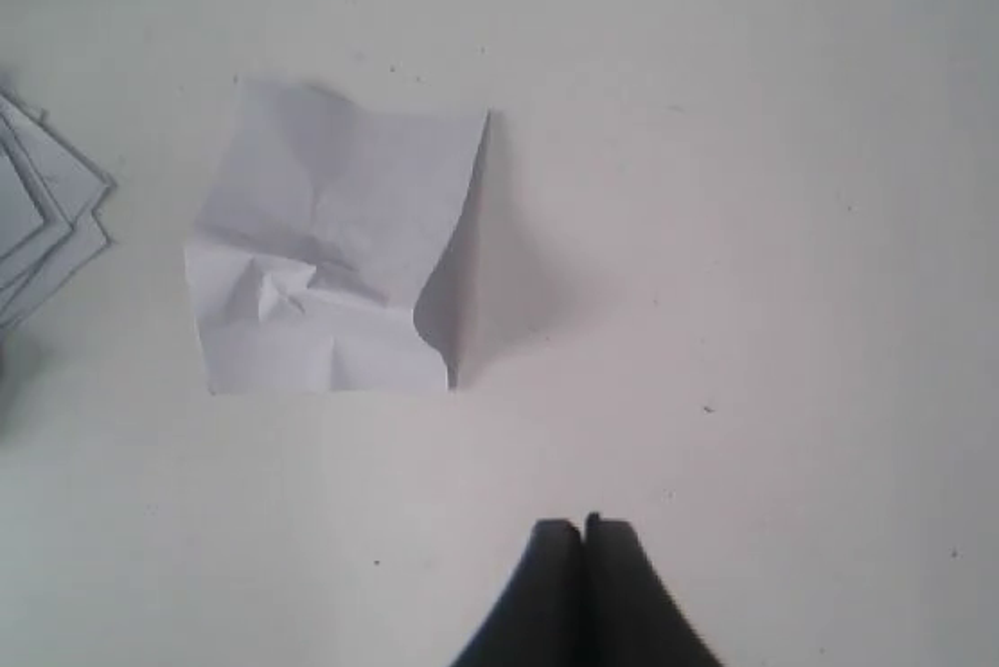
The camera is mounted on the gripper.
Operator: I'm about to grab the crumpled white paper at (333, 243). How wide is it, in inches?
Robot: 4.2
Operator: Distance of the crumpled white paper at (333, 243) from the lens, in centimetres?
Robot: 36.0
